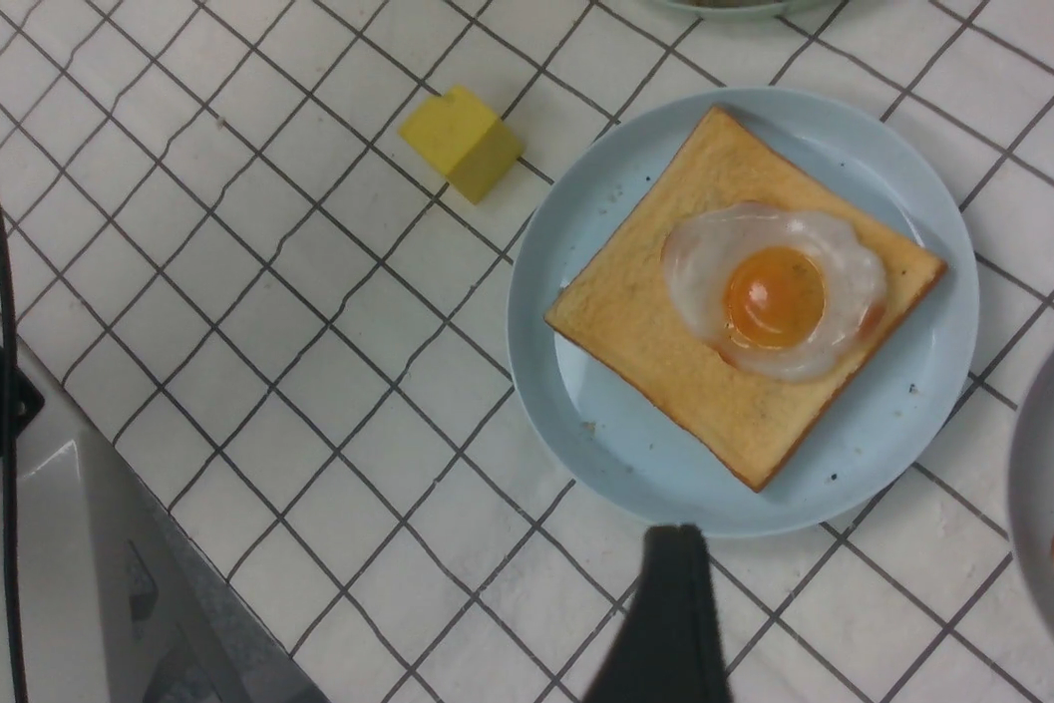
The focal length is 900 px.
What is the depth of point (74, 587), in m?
0.46
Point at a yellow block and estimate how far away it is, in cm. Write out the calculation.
Location: (455, 131)
Endpoints: (424, 102), (502, 176)
Apparent span = √((502 − 424)² + (176 − 102)²) = 108 px
Physical span ≈ 4.7 cm
Depth = focal length × physical span ÷ apparent span = 900 × 4.7 ÷ 108 = 39.2 cm
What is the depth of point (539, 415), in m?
0.38
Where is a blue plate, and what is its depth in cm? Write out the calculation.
Location: (614, 440)
Endpoints: (509, 312), (977, 312)
Apparent span = 977 − 509 = 468 px
Physical span ≈ 18.5 cm
Depth = focal length × physical span ÷ apparent span = 900 × 18.5 ÷ 468 = 35.6 cm
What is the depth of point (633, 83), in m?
0.42
